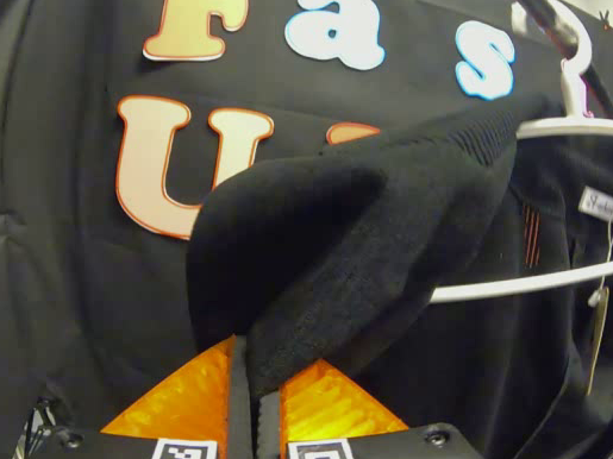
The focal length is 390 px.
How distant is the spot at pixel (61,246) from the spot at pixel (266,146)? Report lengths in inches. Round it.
21 in
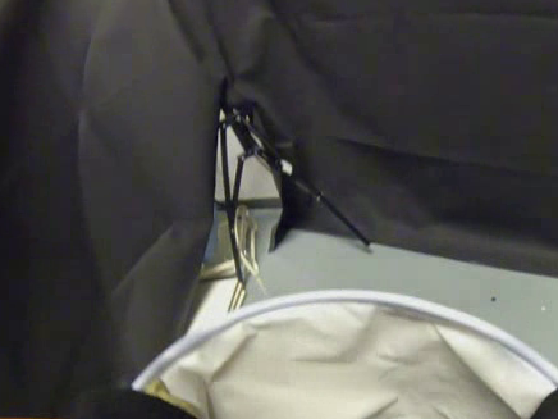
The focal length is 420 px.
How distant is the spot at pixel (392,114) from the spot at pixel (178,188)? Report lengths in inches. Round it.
22 in
